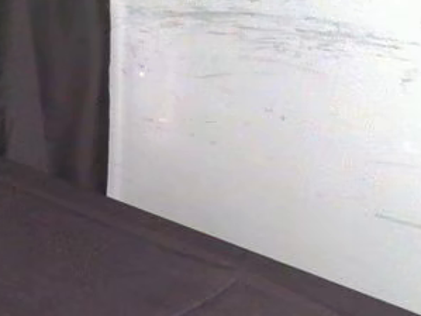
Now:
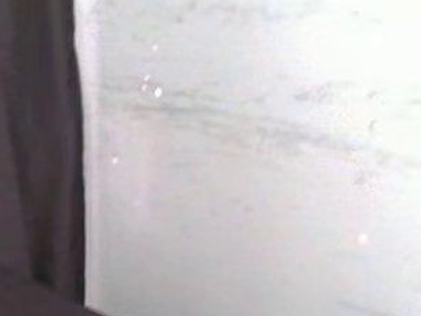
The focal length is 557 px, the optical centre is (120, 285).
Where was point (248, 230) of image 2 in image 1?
[282, 142]
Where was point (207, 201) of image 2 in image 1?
[239, 112]
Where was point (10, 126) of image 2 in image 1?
[34, 32]
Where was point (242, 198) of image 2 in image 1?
[277, 107]
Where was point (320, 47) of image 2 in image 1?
out of view
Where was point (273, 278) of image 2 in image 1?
[306, 193]
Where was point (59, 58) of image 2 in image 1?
out of view
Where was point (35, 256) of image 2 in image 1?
[56, 175]
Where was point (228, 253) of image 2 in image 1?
[259, 168]
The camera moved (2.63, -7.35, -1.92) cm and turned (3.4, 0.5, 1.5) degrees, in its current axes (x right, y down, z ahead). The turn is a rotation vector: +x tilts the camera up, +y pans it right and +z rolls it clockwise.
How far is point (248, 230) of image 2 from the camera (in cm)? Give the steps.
In image 1: (282, 142)
Lens distortion: small
With the camera's turn undone = (282, 142) rotated by (-3.4, -0.5, -1.5) degrees = (271, 173)
Disparity in y = 173 − 230 = -57 px
Pixels from centre = 173 − 285 = -112 px
Depth = (focal length × move down − pixels from centre × move ahead) / disparity = (557 × (-7.35) − (-112) × (-1.92)) / (-57) = (-4093.95 − 215.04) / (-57) = -4308.99 / (-57) = 75.6 cm
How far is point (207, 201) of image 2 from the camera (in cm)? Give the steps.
In image 1: (239, 112)
Lens distortion: small
With the camera's turn undone = (239, 112) rotated by (-3.4, -0.5, -1.5) degrees = (228, 145)
Disparity in y = 145 − 201 = -56 px
Pixels from centre = 145 − 285 = -140 px
Depth = (focal length × move down − pixels from centre × move ahead) / disparity = (557 × (-7.35) − (-140) × (-1.92)) / (-56) = (-4093.95 − 268.8) / (-56) = -4362.75 / (-56) = 77.9 cm
